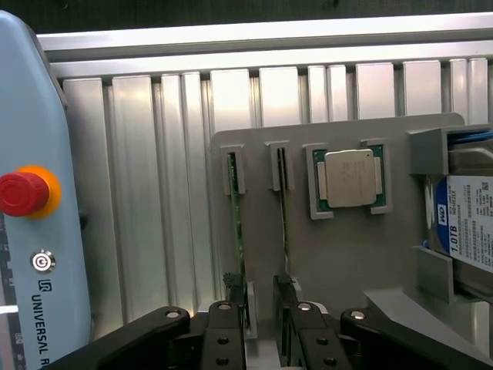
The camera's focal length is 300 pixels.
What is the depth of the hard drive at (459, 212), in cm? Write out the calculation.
True size: about 10.3 cm
Endpoints: (459, 140), (459, 287)
Apparent size = 287 - 140 = 147 px
Distance = focal length * true size / apparent size = 300 * 10.3 / 147 = 21.0 cm
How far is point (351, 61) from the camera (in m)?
0.248
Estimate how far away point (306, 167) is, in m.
0.243
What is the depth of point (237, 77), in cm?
24.7
